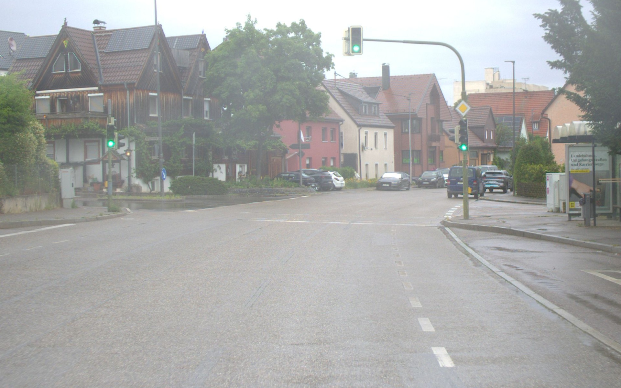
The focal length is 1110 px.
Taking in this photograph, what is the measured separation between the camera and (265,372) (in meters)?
8.70

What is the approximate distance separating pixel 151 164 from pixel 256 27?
33.4ft

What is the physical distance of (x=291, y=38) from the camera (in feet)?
218

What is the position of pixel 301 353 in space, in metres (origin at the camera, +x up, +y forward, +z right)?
(-1.43, 9.78, -0.06)

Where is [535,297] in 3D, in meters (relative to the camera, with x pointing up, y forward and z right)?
(-1.38, 14.30, 2.92)

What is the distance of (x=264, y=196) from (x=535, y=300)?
49928 mm

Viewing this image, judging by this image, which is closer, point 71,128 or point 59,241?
point 59,241

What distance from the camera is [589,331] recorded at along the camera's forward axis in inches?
440

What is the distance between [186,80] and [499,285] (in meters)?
52.7

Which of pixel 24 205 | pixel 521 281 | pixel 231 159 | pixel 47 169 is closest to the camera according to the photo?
pixel 521 281

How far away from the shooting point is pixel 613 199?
31975 mm

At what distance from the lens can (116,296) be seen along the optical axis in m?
13.8

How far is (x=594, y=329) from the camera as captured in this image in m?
11.2

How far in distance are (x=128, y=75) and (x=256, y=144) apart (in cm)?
1301

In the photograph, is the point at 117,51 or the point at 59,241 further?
the point at 117,51

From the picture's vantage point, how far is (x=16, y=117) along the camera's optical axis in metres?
37.3

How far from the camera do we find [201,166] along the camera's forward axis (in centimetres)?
6878

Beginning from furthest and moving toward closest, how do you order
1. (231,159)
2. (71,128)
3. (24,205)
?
1. (231,159)
2. (71,128)
3. (24,205)

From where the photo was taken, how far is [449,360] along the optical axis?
943 centimetres

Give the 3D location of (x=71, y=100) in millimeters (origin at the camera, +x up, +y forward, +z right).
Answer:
(5335, 66235, -14164)

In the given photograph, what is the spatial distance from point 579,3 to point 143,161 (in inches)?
1661

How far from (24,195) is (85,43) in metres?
31.0

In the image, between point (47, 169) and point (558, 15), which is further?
point (47, 169)
